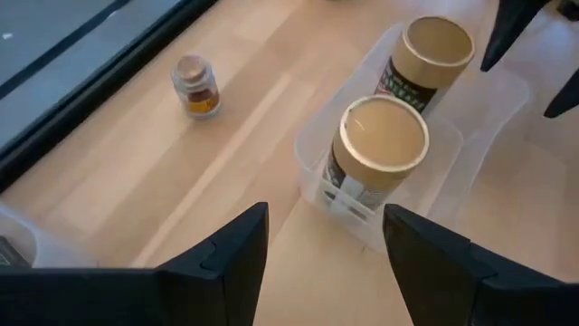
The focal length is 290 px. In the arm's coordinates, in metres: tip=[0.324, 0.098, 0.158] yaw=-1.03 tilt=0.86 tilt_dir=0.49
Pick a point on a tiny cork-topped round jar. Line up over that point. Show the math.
Tiny cork-topped round jar: pixel (195, 86)
Spot straight below the gripper: (295, 281)
Error right in the picture ≈ -0.098 m
Error up in the picture ≈ 0.169 m
Picture right, in the arm's axes = (cos(yaw), sin(yaw)) = (cos(-1.03), sin(-1.03)) = (0.515, -0.857)
Picture up, in the arm's axes = (-sin(yaw), cos(yaw)) = (0.857, 0.515)
Move = error right × picture right + error up × picture up = -0.098 × (0.515, -0.857) + 0.169 × (0.857, 0.515) = (0.094, 0.171) m
New position = tip + move = (0.324, 0.098) + (0.094, 0.171) = (0.418, 0.269) m
Distance to move = √(0.094² + 0.171²) = 0.195 m
Lined up to begin with (within 0.02 m)? 0.195 ≥ 0.02, so no
